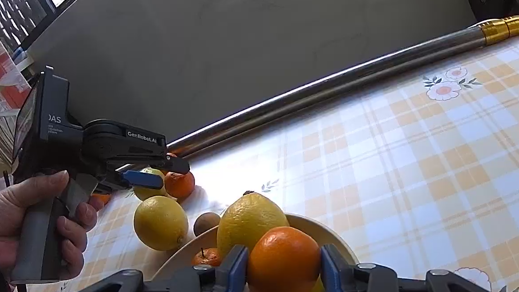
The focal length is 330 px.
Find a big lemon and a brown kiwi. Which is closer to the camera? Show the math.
Big lemon: pixel (249, 222), depth ≈ 21.9 cm
Brown kiwi: pixel (206, 225), depth ≈ 30.5 cm
Comparison: 21.9 < 30.5
Closer: big lemon
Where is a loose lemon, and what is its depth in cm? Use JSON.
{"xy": [160, 222], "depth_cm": 30.4}
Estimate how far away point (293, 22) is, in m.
1.286
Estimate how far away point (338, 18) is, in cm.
126.9
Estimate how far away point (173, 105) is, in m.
1.541
